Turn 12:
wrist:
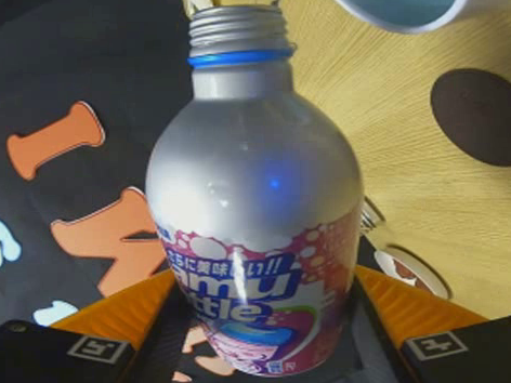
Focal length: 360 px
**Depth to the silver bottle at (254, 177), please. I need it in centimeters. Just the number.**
8.2

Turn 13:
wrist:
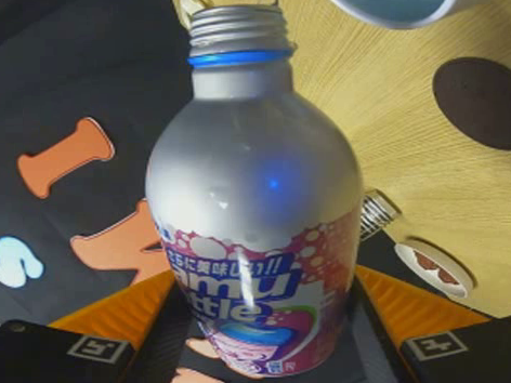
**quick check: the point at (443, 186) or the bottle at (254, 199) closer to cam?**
bottle at (254, 199)

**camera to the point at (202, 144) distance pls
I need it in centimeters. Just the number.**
8.5

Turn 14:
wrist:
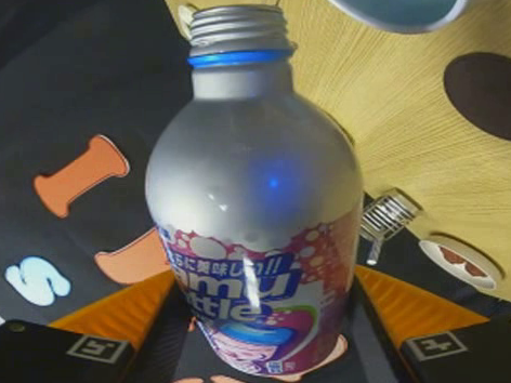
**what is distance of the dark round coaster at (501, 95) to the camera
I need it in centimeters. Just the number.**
22.1

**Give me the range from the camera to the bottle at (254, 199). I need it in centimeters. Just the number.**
8.3

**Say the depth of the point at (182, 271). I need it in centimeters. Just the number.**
10.4

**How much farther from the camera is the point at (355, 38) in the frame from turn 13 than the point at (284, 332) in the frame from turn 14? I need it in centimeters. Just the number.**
20.6

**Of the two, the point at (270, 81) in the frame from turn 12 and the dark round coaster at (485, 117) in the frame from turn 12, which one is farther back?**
dark round coaster at (485, 117) in the frame from turn 12

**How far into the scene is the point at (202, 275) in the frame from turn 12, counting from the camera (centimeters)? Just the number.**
9.8

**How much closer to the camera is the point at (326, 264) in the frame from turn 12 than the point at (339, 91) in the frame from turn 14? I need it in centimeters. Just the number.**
37.8

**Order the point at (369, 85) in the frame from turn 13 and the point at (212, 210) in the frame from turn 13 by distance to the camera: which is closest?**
point at (212, 210) in the frame from turn 13

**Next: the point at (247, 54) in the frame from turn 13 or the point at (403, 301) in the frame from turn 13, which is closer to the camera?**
point at (247, 54) in the frame from turn 13

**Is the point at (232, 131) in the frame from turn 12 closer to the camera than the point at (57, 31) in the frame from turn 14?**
Yes

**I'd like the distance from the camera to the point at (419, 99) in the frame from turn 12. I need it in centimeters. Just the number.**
30.5

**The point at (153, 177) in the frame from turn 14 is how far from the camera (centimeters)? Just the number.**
9.4

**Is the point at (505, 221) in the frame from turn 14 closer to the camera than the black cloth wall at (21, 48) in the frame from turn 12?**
Yes

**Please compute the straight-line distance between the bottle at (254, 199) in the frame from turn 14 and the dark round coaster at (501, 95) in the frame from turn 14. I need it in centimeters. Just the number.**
27.0

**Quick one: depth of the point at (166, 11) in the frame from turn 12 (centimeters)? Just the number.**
78.9

